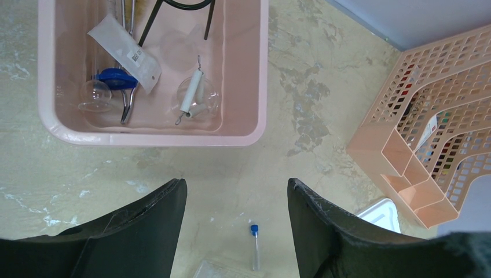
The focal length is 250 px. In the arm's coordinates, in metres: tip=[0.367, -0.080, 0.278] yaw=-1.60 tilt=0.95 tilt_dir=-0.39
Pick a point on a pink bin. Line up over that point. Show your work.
Pink bin: at (234, 47)
Going straight down, the gripper lands at: (167, 162)
Offset right in the image: about 0.076 m
Offset up in the image: about 0.165 m
Image right, in the arm's axes = (cos(yaw), sin(yaw)) = (cos(-1.60), sin(-1.60)) = (-0.029, -1.000)
Image up, in the arm's axes = (-sin(yaw), cos(yaw)) = (1.000, -0.029)
Move = offset right * image right + offset up * image up = 0.076 * (-0.029, -1.000) + 0.165 * (1.000, -0.029) = (0.163, -0.081) m
Goal = tip + move = (0.367, -0.080) + (0.163, -0.081) = (0.530, -0.161) m
Length of the move = sqrt(0.163^2 + (-0.081)^2) = 0.182 m
Lined up before moving (within 0.02 m)? 0.182 >= 0.02, so no
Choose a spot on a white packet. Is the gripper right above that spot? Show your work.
White packet: at (107, 33)
Going straight down, the gripper lands at: (167, 162)
Offset right in the image: about -0.082 m
Offset up in the image: about 0.160 m
Image right, in the arm's axes = (cos(yaw), sin(yaw)) = (cos(-1.60), sin(-1.60)) = (-0.029, -1.000)
Image up, in the arm's axes = (-sin(yaw), cos(yaw)) = (1.000, -0.029)
Move = offset right * image right + offset up * image up = -0.082 * (-0.029, -1.000) + 0.160 * (1.000, -0.029) = (0.162, 0.077) m
Goal = tip + move = (0.367, -0.080) + (0.162, 0.077) = (0.529, -0.003) m
Length of the move = sqrt(0.162^2 + 0.077^2) = 0.179 m
Lined up (within 0.02 m)? 0.179 >= 0.02, so no
